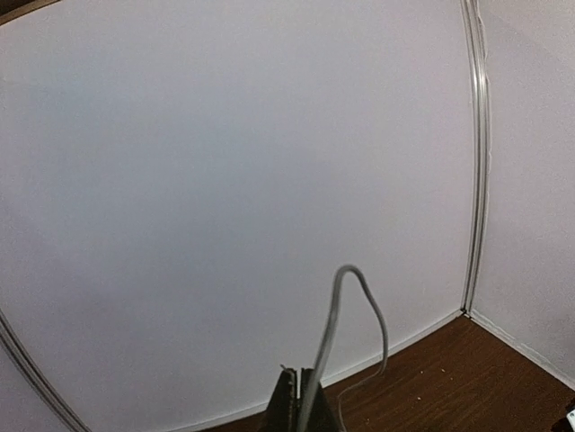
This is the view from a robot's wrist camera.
how far is pixel (369, 193) from pixel (99, 107) in real life
Measure in inches. Tell me briefly.
Looks like 21.0 in.

From this vantage point, how far off is pixel (432, 122) (inches)? Tell me briefly.
24.7 in or so.

What distance is pixel (328, 420) from the camera at (inches)? Tell me briefly.
Approximately 2.5 in.

How long would a straight line from pixel (278, 237) to pixel (36, 196) be (inches)? Answer in a sentence.
I get 17.8 in.

I'd like to know which is nearer the camera: pixel (36, 196) or pixel (89, 387). Answer in a sentence.
Pretty sure it's pixel (36, 196).

